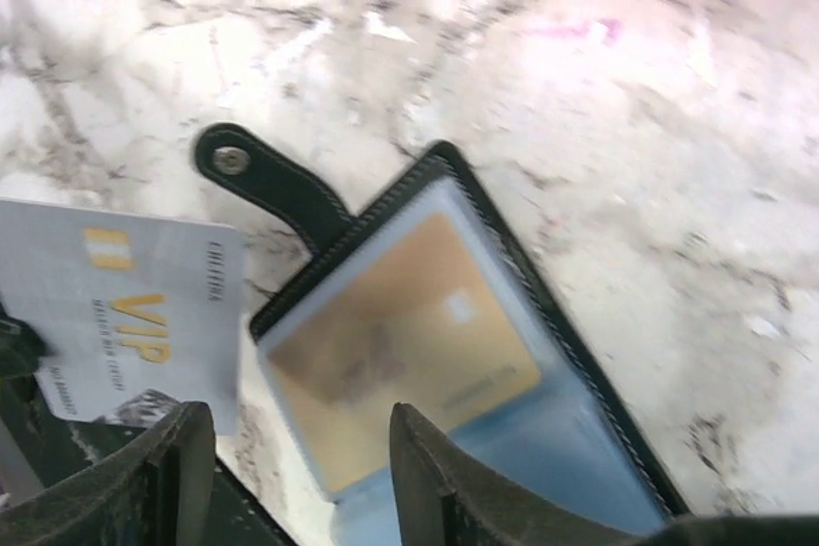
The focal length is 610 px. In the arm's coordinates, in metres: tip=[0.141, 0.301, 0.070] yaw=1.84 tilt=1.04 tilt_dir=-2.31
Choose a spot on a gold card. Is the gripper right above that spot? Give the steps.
Gold card: at (410, 341)
Spot straight below the gripper: (419, 390)
Error right in the image ≈ 0.003 m
Error up in the image ≈ 0.016 m
Image right, in the arm's axes = (cos(yaw), sin(yaw)) = (cos(1.84), sin(1.84)) = (-0.266, 0.964)
Image up, in the arm's axes = (-sin(yaw), cos(yaw)) = (-0.964, -0.266)
Move = error right × image right + error up × image up = 0.003 × (-0.266, 0.964) + 0.016 × (-0.964, -0.266) = (-0.016, -0.001) m
New position = tip + move = (0.141, 0.301) + (-0.016, -0.001) = (0.125, 0.300) m
Distance to move = √((-0.016)² + (-0.001)²) = 0.016 m
Lined up (within 0.02 m)? 0.016 < 0.02, so yes
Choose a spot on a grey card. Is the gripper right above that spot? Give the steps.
Grey card: at (122, 282)
Spot straight below the gripper: (419, 390)
Error right in the image ≈ -0.014 m
Error up in the image ≈ 0.032 m
Image right, in the arm's axes = (cos(yaw), sin(yaw)) = (cos(1.84), sin(1.84)) = (-0.266, 0.964)
Image up, in the arm's axes = (-sin(yaw), cos(yaw)) = (-0.964, -0.266)
Move = error right × image right + error up × image up = -0.014 × (-0.266, 0.964) + 0.032 × (-0.964, -0.266) = (-0.027, -0.022) m
New position = tip + move = (0.141, 0.301) + (-0.027, -0.022) = (0.114, 0.279) m
Distance to move = √((-0.027)² + (-0.022)²) = 0.035 m
Lined up (within 0.02 m)? 0.035 ≥ 0.02, so no
